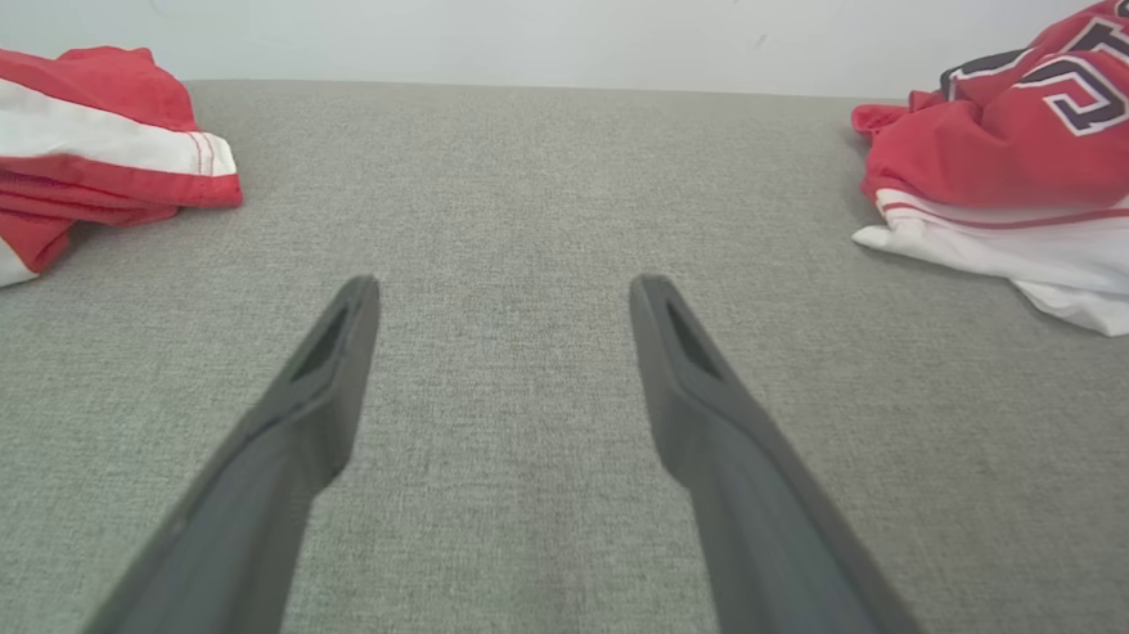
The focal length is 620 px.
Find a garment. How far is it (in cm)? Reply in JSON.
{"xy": [1, 145], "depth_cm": 22.8}
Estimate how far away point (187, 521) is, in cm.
6.5
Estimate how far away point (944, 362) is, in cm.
22.4
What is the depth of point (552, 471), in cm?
19.2
